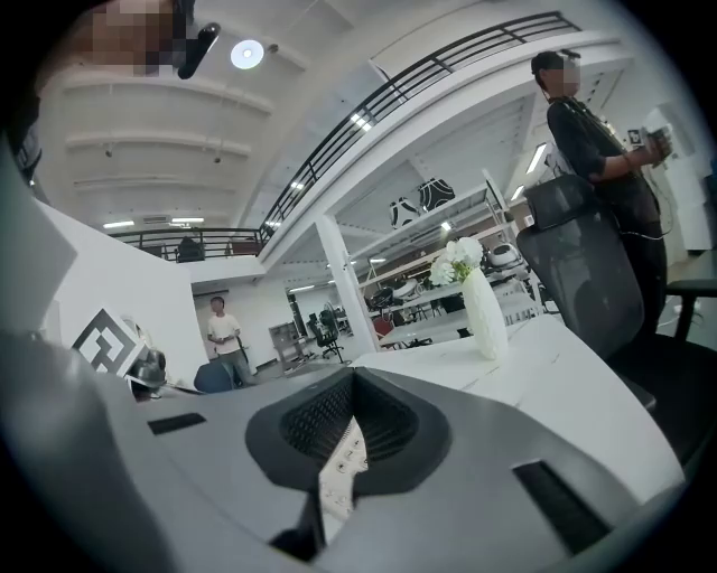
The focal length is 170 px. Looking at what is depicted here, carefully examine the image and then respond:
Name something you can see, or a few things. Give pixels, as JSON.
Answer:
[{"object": "keypad", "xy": [342, 462]}]

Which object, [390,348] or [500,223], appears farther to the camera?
[390,348]

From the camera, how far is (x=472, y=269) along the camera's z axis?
1.018ft

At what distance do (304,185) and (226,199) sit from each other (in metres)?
4.63

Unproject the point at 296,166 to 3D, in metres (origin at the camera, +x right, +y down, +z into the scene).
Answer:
(-2.164, -4.131, 5.031)

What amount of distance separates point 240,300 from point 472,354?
516.2 centimetres

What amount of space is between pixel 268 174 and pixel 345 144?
265.7cm

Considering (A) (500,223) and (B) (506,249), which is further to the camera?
(A) (500,223)

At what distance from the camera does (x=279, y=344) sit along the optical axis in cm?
448.1

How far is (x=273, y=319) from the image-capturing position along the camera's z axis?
4616mm

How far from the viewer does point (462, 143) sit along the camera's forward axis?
1750 millimetres

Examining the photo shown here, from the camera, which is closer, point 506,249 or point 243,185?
point 506,249

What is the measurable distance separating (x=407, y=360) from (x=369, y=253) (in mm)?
2012

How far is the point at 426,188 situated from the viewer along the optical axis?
63.53 inches

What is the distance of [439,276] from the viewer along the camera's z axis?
1.078ft

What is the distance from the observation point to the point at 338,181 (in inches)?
81.36

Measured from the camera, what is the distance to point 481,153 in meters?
1.98

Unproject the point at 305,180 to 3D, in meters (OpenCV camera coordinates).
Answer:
(-1.061, -2.076, 3.011)
